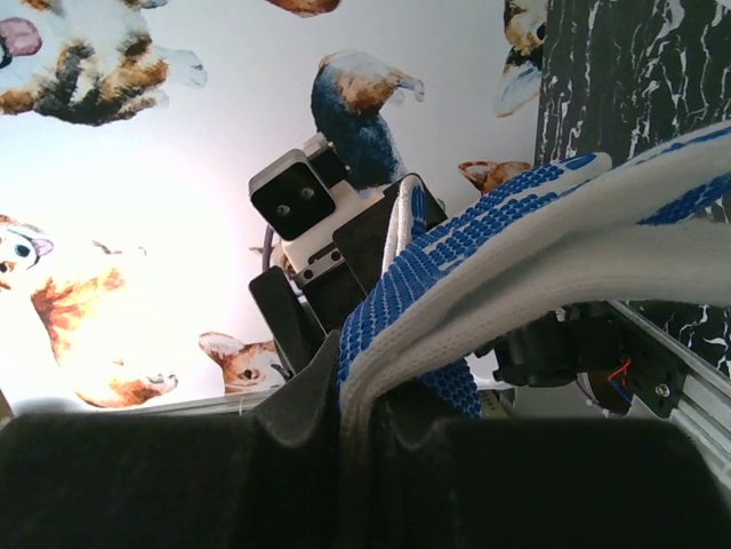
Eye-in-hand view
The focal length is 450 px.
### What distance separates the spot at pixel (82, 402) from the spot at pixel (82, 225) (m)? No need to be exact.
The estimated distance from the spot at pixel (82, 225) to the spot at pixel (82, 402) is 0.35 meters.

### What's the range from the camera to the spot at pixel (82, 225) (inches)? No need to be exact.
Relative to the camera, the spot at pixel (82, 225) sits at a depth of 27 inches.

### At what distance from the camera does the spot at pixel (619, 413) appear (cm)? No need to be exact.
The distance between the lens and the spot at pixel (619, 413) is 54 centimeters.

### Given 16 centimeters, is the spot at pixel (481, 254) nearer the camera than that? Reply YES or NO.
YES.

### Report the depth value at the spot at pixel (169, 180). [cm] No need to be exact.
The spot at pixel (169, 180) appears at a camera distance of 68 centimeters.

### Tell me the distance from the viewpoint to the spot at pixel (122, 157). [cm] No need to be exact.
The z-distance from the camera to the spot at pixel (122, 157) is 66 centimeters.

